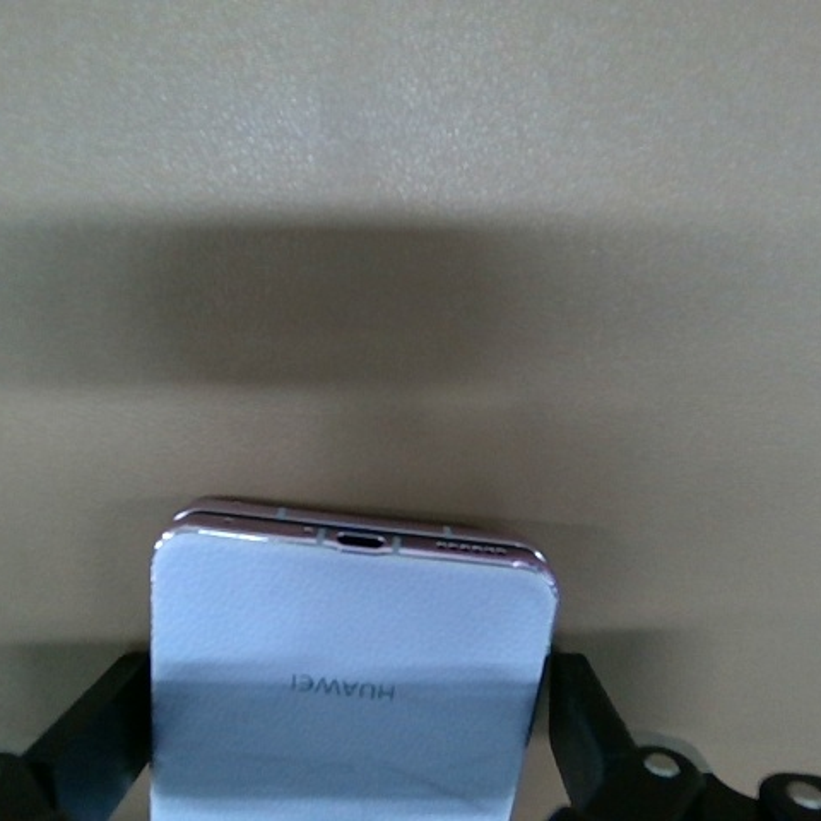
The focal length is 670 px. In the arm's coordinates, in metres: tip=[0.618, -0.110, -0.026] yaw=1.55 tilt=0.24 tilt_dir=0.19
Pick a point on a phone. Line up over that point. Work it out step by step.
Phone: pixel (348, 662)
Where the gripper would land: (355, 668)
Error right in the picture ≈ 0.000 m
Error up in the picture ≈ 0.026 m
Picture right, in the arm's axes = (cos(yaw), sin(yaw)) = (cos(1.55), sin(1.55)) = (0.021, 1.000)
Picture up, in the arm's axes = (-sin(yaw), cos(yaw)) = (-1.000, 0.021)
Move = error right × picture right + error up × picture up = 0.000 × (0.021, 1.000) + 0.026 × (-1.000, 0.021) = (-0.026, 0.001) m
Target = tip + move = (0.618, -0.110) + (-0.026, 0.001) = (0.592, -0.109) m
Length of the move = √((-0.026)² + 0.001²) = 0.026 m
Lined up before moving (within 0.02 m)? 0.026 ≥ 0.02, so no
